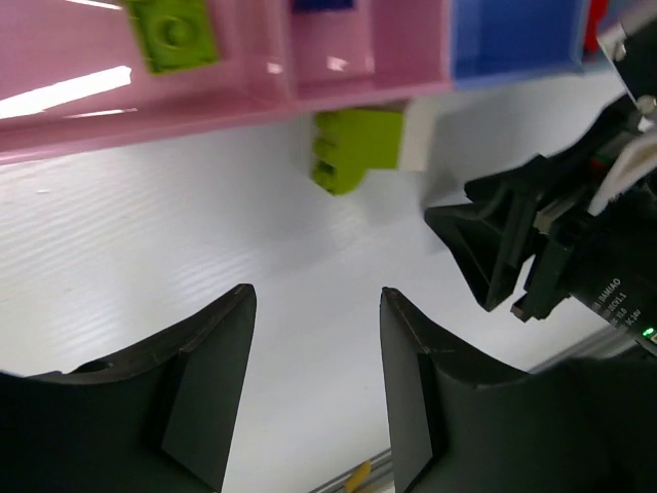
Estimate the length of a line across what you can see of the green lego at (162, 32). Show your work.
True size ≈ 3.2 cm
Opposite edges: (137, 39), (209, 21)
Size in the image = √((209 - 137)² + (39 - 21)²) = 74 px
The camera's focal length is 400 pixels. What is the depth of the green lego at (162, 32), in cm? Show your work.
Depth = focal length · true size / size in the image = 400 · 3.2 / 74 = 17.3 cm
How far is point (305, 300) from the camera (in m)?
0.281
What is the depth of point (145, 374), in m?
0.067
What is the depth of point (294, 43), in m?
0.214
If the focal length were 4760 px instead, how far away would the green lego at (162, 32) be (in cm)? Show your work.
Depth = focal length · true size / size in the image = 4760 · 3.2 / 74 = 205.8 cm
